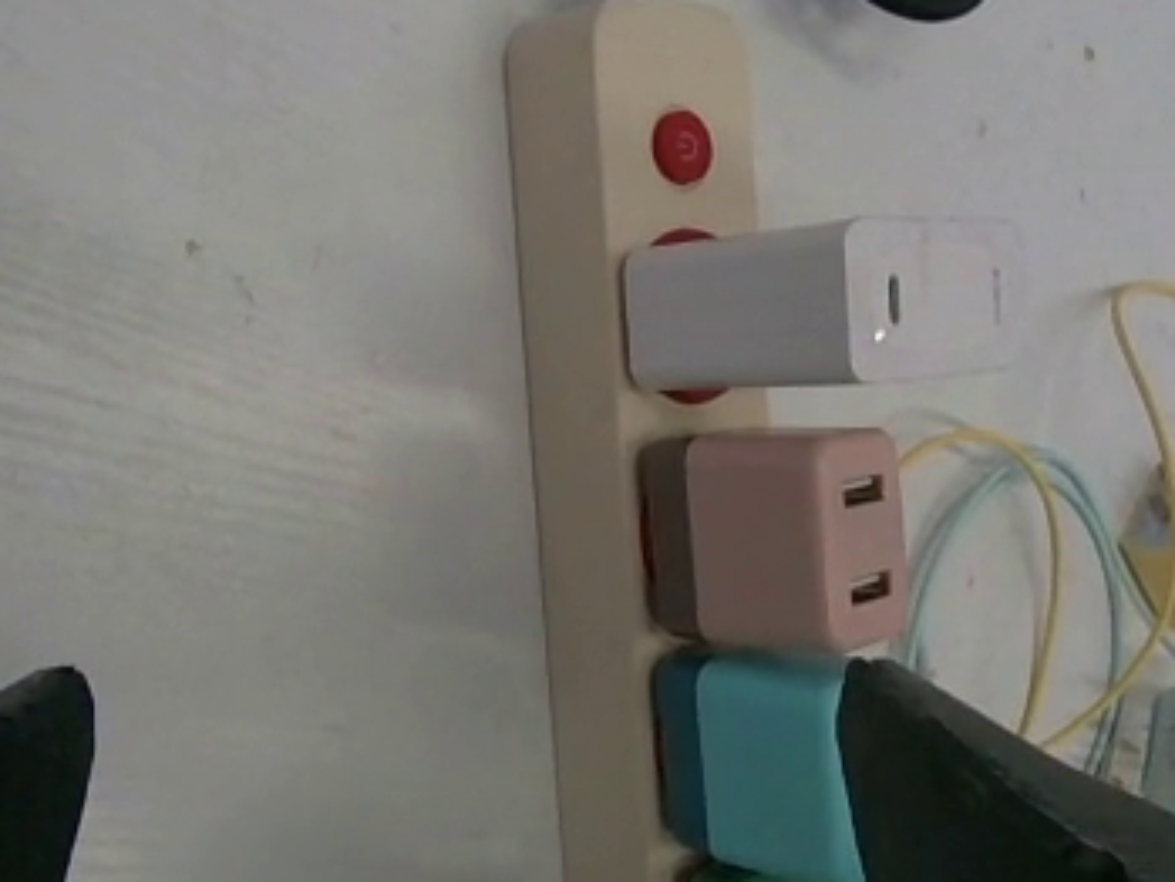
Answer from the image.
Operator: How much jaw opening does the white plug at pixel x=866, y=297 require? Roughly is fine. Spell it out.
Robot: Three centimetres.
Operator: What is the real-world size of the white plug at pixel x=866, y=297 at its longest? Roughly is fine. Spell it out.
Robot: Seven centimetres.
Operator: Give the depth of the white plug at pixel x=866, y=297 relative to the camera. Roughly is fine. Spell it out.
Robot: Twenty-two centimetres.
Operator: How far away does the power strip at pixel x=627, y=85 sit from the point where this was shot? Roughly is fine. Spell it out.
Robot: Twenty-six centimetres.
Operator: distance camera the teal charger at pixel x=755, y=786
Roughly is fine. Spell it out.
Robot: Twenty-five centimetres.
